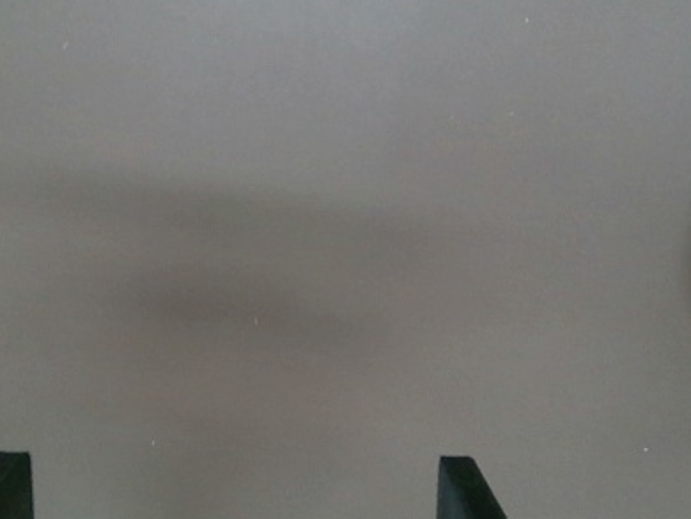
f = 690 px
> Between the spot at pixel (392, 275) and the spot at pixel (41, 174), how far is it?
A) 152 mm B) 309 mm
B) 309 mm
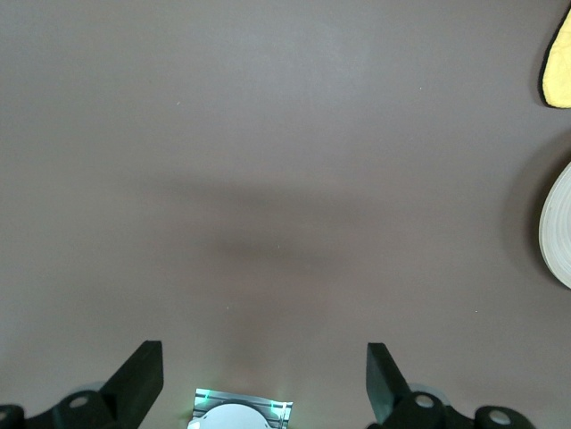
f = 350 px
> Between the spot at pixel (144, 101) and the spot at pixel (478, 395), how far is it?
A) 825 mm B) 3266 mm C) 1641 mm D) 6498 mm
A) 825 mm
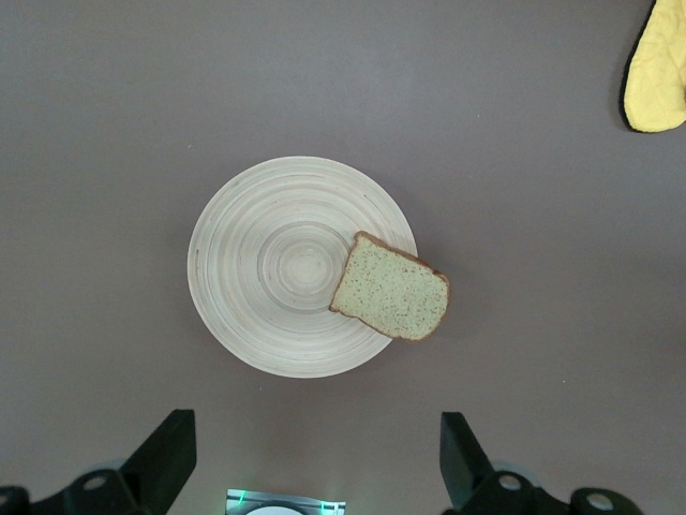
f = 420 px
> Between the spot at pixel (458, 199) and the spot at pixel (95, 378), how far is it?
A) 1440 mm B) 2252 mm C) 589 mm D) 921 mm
C) 589 mm
